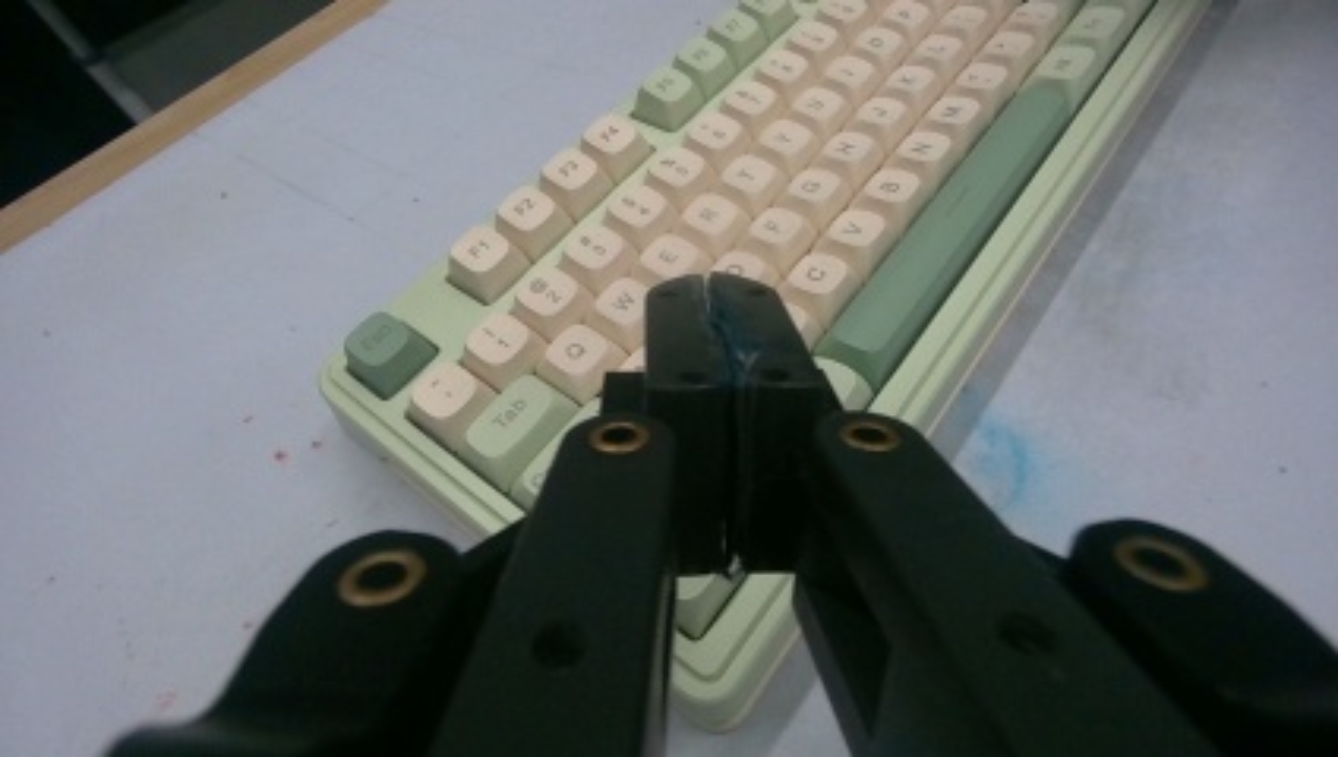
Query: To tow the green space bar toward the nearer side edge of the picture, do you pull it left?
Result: no
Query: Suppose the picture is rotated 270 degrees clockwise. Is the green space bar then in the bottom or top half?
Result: top
